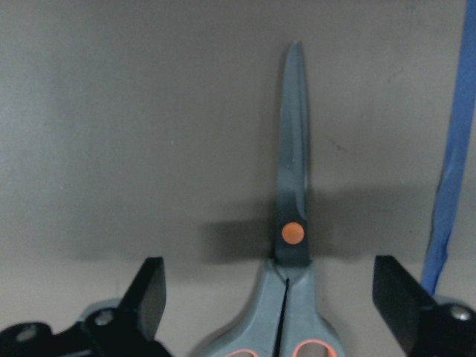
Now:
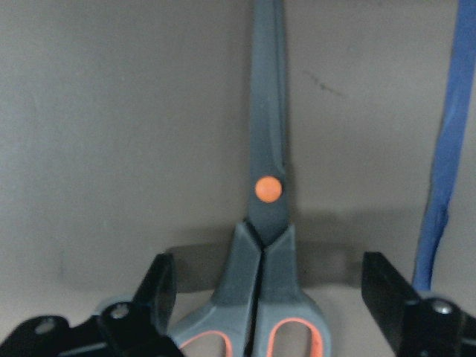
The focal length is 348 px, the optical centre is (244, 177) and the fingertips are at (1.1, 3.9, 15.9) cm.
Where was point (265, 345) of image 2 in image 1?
out of view
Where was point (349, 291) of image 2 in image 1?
[361, 315]
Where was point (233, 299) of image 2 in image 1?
[261, 323]
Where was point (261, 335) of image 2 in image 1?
[285, 353]
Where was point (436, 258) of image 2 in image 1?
[437, 288]
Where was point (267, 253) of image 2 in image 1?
[291, 285]
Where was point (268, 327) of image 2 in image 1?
[291, 347]
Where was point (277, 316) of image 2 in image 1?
[299, 338]
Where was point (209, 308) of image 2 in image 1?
[241, 331]
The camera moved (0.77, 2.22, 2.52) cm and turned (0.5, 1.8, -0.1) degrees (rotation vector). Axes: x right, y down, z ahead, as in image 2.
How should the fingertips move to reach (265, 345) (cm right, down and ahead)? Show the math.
Same point in image 1: out of view, so can't triangulate
Estimated depth ≈ 14.6 cm
Right of the camera = (x - centre x) · depth / focal length = (265 - 244) · 14.6 / 348 = 0.9 cm
Down from the camera = (y - centre y) · depth / focal length = (345 - 177) · 14.6 / 348 = 7.0 cm
From the fingertips = (right, down, depth) - fingertips = (0.9, 7.0, 14.6) - (1.1, 3.9, 15.9) = (-0.2, 3.1, -1.3) cm
Would closing now pinch that exact spot? no
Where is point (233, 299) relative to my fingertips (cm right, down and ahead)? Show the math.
Same point in image 1: (261, 323)
Lens distortion: small
With the camera's turn undone = (261, 323) rotated by (-0.5, -1.8, 0.1) degrees = (250, 326)
Shift in y = 326 - 299 = 27 px
Pixels from centre = 326 - 177 = 149 px
Depth = (focal length · move down - pixels from centre · move ahead) / shift = (348 · 2.22 - 149 · 2.52) / 27 = (772.56 - 375.48) / 27 = 397.08 / 27 = 14.7 cm
Right of the camera = (x - centre x) · depth / focal length = (233 - 244) · 14.7 / 348 = -0.5 cm
Down from the camera = (y - centre y) · depth / focal length = (299 - 177) · 14.7 / 348 = 5.2 cm
From the fingertips = (right, down, depth) - fingertips = (-0.5, 5.2, 14.7) - (1.1, 3.9, 15.9) = (-1.6, 1.3, -1.2) cm
Would closing now pinch that exact spot? yes
